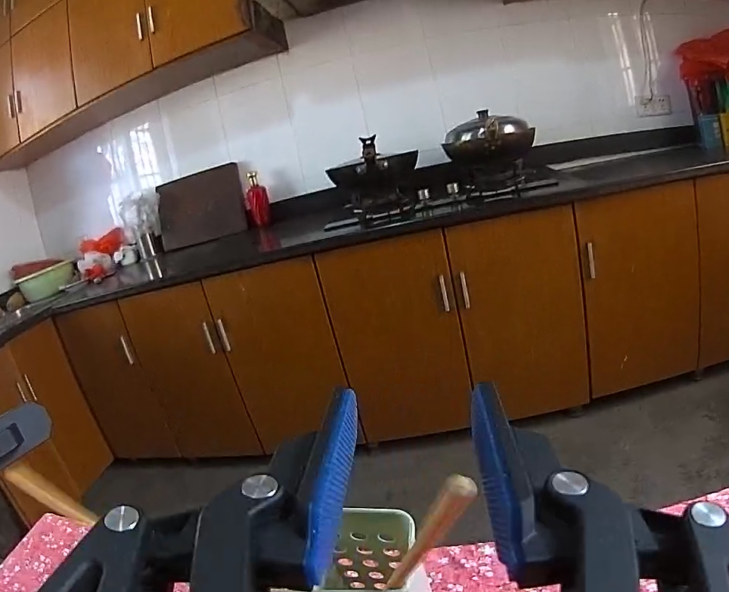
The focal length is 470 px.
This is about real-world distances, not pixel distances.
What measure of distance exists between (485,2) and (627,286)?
1230 millimetres

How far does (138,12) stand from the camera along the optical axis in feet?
4.512

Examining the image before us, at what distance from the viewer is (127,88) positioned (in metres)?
1.527

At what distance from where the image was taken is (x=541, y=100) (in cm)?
164.3

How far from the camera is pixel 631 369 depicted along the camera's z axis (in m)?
1.349

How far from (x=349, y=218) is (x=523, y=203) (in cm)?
57.5

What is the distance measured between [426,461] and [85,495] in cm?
140.7

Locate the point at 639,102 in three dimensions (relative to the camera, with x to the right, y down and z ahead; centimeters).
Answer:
(112.6, -80.7, 157.5)

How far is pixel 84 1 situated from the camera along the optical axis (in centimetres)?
137.7

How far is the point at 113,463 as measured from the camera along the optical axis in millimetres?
1791

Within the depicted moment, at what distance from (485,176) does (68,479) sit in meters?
1.934

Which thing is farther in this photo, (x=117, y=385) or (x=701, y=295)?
(x=117, y=385)

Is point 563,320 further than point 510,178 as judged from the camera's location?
No

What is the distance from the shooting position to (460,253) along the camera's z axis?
1.302m

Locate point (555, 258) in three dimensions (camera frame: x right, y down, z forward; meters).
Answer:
(0.548, -0.108, 1.266)

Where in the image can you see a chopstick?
[434,522]

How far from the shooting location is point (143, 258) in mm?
1977

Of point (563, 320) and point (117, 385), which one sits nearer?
point (563, 320)
